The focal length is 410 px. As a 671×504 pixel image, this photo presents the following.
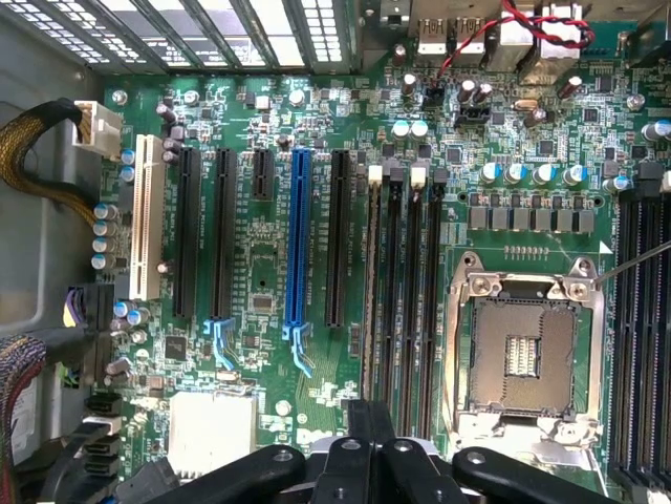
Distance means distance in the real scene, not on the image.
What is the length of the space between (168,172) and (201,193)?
0.073 ft

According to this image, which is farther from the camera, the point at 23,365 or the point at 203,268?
the point at 203,268

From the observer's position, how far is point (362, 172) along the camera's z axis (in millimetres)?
216

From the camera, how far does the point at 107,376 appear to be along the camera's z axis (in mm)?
218

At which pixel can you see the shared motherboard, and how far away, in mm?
(261,278), 223 mm

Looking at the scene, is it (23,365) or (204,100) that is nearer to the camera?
(23,365)

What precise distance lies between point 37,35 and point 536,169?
246 mm

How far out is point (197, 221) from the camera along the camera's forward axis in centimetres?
22.4

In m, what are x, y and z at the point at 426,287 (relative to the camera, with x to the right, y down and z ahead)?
(0.047, 0.016, 0.212)

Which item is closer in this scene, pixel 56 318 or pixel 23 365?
pixel 23 365

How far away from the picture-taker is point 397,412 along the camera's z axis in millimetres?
213

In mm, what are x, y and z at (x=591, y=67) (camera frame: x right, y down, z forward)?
(130, -96, 206)

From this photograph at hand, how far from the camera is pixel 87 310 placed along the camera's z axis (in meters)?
0.208

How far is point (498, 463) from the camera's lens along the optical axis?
0.090 metres

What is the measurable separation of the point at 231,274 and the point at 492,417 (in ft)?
0.505

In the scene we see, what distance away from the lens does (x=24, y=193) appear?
0.190 metres

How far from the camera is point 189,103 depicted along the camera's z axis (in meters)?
0.225

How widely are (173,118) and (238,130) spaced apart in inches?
1.44
